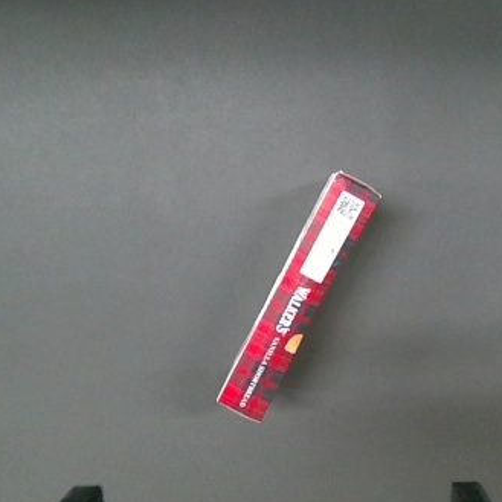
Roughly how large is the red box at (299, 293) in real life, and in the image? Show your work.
Actual size ≈ 21.6 cm
Edges: (238, 411), (359, 180)
Size in the image = √((359 − 238)² + (411 − 180)²) = 261 px
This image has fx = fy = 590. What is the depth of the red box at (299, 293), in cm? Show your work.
Distance from the camera = focal length × actual size / size in the image = 590 × 21.6 / 261 = 48.8 cm
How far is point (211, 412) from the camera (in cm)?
57.9
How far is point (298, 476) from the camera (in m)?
0.59
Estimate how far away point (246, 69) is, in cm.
53.1
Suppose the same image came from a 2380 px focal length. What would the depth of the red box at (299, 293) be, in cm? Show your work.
Distance from the camera = focal length × actual size / size in the image = 2380 × 21.6 / 261 = 197.0 cm
